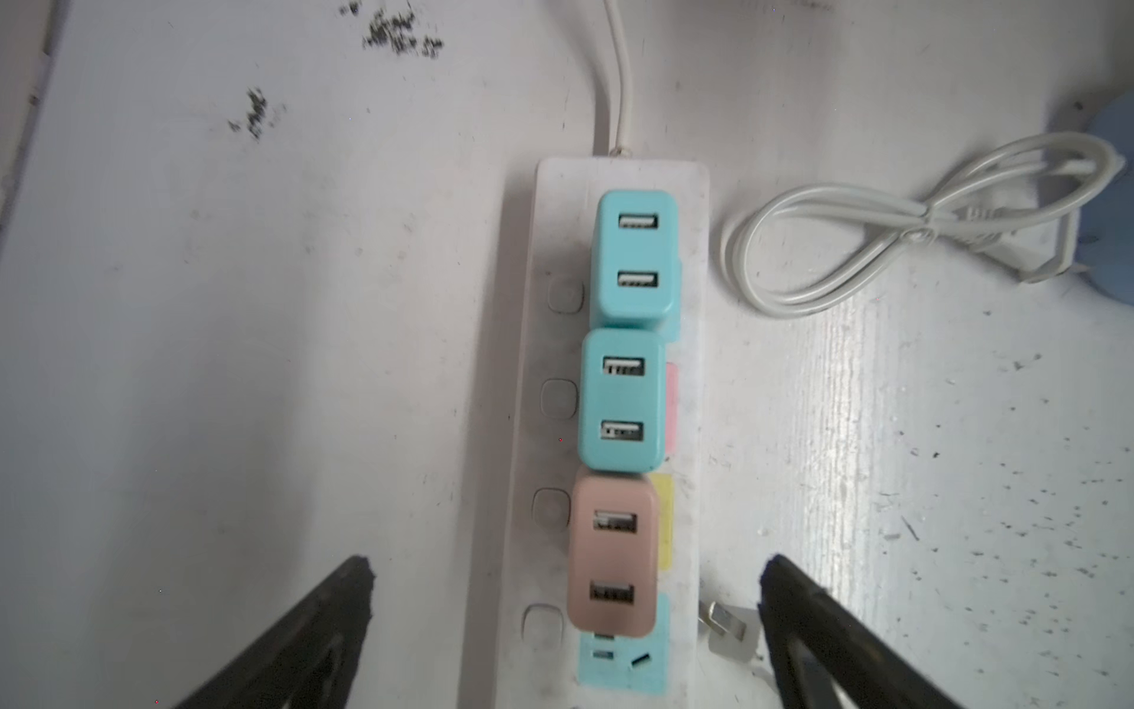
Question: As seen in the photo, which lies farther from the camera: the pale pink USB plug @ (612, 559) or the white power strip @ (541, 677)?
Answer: The white power strip.

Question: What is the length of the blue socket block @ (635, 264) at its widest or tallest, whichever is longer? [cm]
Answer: 4.1 cm.

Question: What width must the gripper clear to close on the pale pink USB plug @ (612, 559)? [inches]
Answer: 1.0 in.

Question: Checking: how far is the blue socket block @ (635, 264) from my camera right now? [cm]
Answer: 12.6 cm.

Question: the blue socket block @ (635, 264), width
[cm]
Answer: 2.8 cm.

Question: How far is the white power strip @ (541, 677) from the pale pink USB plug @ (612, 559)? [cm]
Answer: 7.6 cm.

